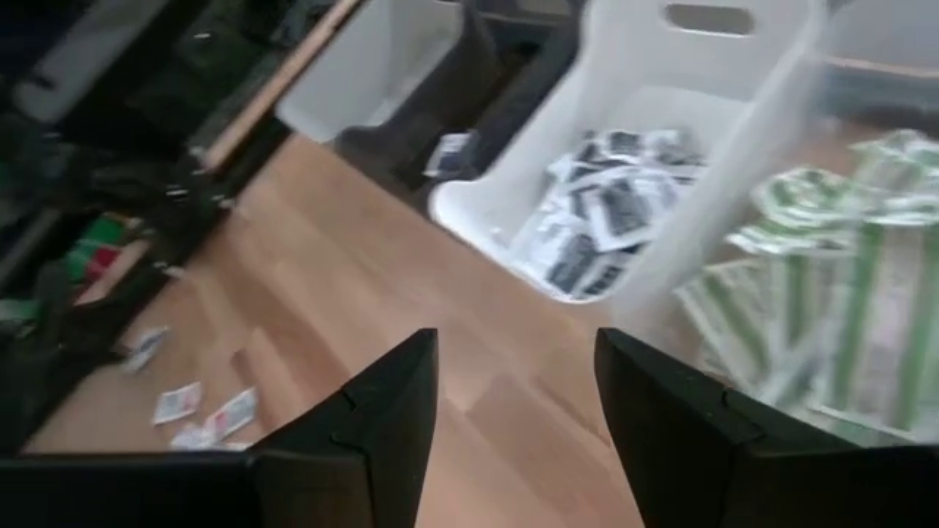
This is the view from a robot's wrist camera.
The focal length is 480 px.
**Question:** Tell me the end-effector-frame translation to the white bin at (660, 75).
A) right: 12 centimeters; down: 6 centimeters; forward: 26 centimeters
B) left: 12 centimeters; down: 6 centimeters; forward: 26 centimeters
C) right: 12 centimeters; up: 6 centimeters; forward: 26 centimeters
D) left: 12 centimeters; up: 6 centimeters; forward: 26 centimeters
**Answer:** C

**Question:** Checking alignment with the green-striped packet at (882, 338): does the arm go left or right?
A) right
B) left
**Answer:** A

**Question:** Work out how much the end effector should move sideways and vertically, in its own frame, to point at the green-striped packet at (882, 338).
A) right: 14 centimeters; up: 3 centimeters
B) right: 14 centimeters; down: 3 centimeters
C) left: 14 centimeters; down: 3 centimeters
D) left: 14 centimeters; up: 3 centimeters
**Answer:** B

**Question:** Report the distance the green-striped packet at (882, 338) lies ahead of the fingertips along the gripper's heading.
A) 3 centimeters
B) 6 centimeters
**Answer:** B

